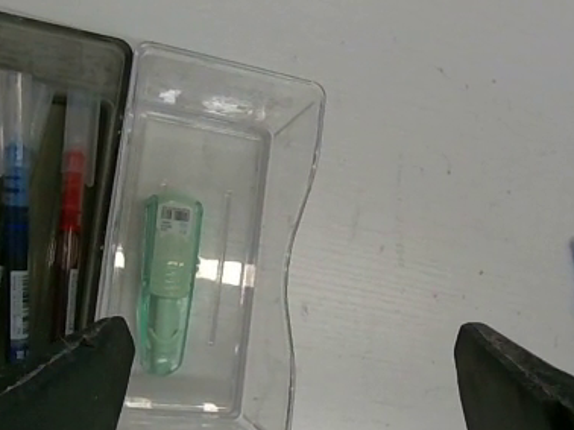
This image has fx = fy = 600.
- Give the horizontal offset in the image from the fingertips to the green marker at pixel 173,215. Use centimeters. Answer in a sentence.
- The left/right displacement of the green marker at pixel 173,215 relative to the tool tip is 6.1 cm left.
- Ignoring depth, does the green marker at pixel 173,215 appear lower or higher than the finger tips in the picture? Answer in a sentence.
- The green marker at pixel 173,215 is higher in the picture.
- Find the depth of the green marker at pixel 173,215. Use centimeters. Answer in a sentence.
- Along the camera's viewing axis, the green marker at pixel 173,215 is 28.3 cm out.
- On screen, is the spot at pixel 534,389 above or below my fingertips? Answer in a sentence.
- The spot at pixel 534,389 appears below the fingertips in the frame.
